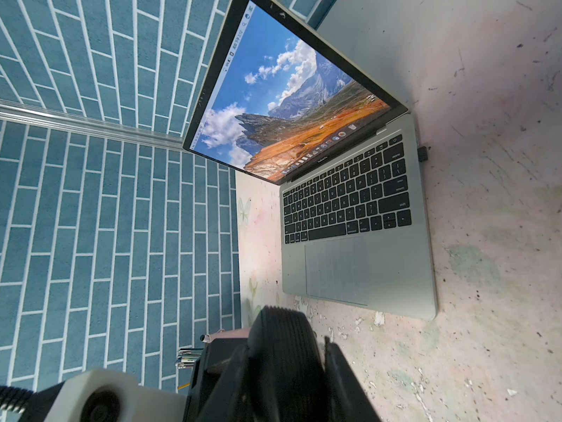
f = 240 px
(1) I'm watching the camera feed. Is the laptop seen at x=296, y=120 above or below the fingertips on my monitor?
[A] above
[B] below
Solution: A
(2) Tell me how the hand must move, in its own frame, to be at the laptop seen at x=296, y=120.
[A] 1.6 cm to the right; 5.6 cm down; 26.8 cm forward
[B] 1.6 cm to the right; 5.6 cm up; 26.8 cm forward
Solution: B
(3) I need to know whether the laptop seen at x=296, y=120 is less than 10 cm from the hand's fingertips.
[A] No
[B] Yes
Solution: A
